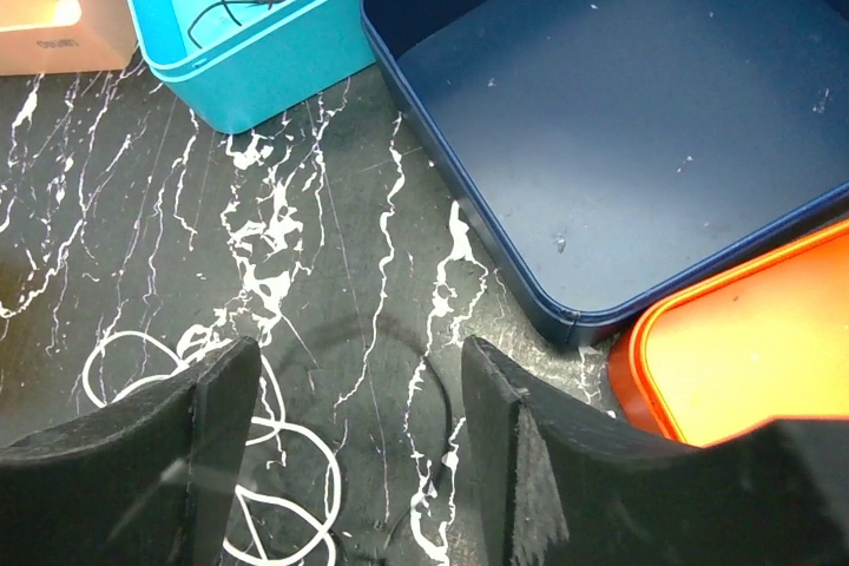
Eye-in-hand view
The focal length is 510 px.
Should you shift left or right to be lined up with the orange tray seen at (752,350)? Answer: right
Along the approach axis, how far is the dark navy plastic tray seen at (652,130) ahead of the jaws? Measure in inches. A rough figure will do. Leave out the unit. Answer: 5
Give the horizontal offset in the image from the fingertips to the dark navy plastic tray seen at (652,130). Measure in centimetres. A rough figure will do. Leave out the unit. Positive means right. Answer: 13
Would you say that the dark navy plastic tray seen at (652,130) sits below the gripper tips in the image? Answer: no
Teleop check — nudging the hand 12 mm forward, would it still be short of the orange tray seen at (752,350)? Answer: yes
